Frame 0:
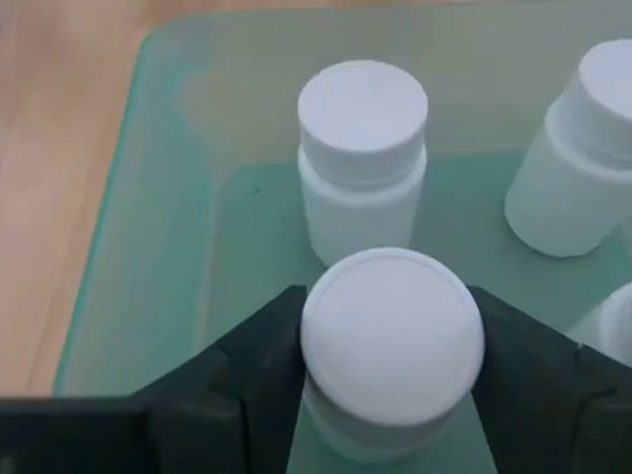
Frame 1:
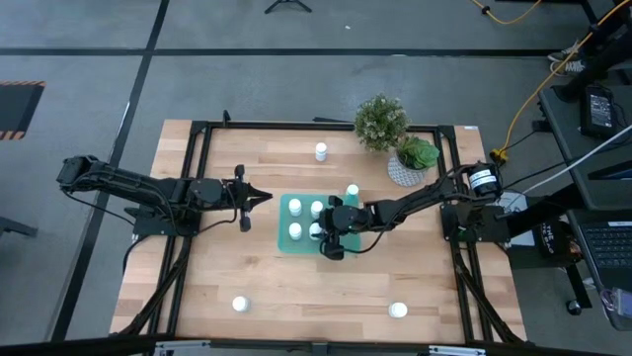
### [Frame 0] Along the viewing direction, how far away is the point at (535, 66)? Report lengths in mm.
approx. 225 millimetres

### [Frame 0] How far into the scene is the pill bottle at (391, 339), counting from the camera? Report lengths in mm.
approx. 87 millimetres

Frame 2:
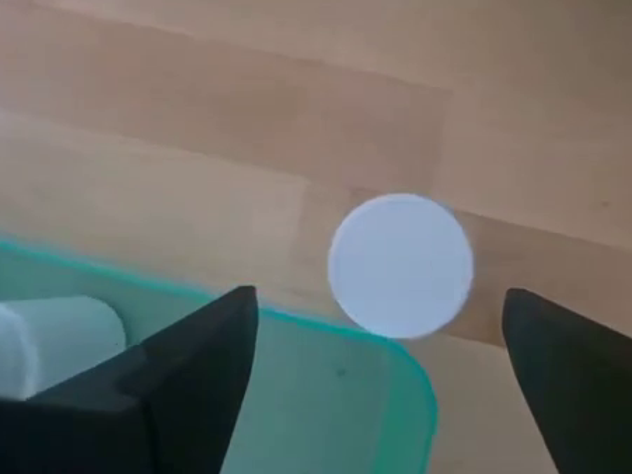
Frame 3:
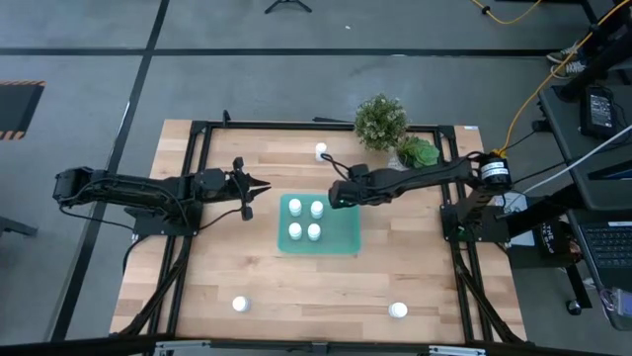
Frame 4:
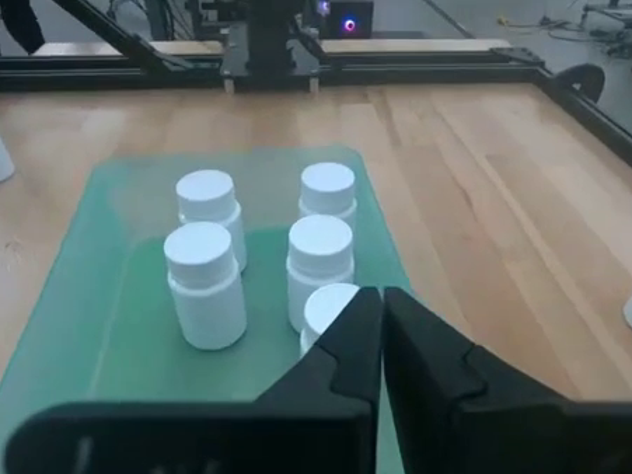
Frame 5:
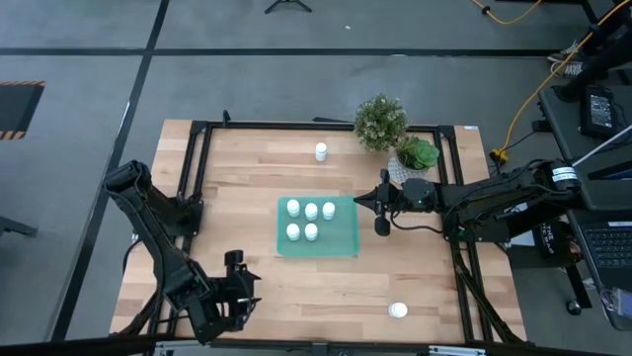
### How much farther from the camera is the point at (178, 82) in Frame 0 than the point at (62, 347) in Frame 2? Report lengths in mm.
85 millimetres

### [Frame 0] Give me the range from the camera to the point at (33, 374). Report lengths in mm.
approx. 162 millimetres

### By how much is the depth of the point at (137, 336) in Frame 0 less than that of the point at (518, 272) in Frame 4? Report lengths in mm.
166 millimetres

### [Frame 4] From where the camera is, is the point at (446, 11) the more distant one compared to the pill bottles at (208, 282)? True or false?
true

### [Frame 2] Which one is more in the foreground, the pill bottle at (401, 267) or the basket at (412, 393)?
the pill bottle

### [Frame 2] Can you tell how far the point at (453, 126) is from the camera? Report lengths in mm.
approx. 181 millimetres

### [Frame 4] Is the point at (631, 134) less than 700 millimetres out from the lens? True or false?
true

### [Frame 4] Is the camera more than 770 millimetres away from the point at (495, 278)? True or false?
false

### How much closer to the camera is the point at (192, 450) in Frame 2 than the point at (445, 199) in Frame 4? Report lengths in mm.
331 millimetres

